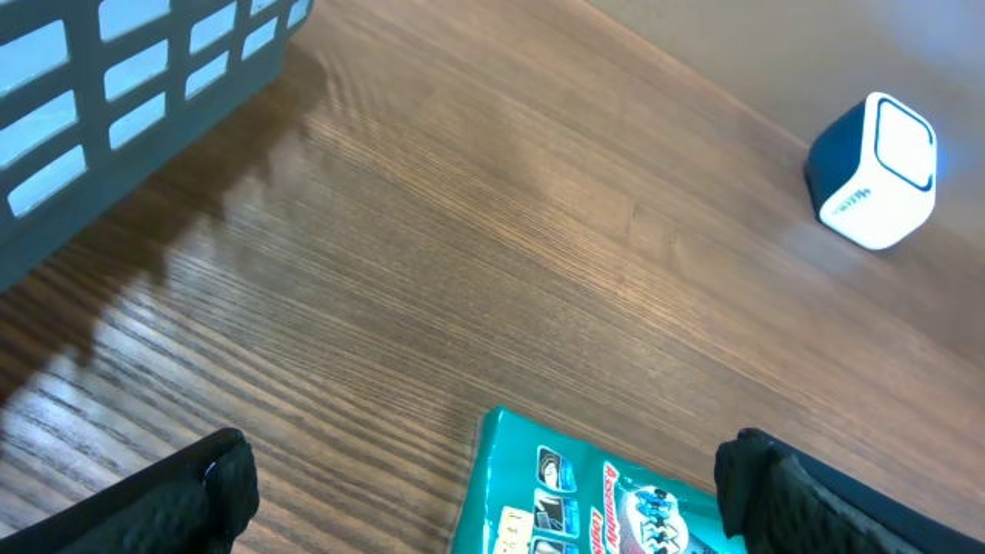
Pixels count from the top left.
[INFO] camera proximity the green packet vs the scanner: the green packet
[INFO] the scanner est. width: 4.8 inches
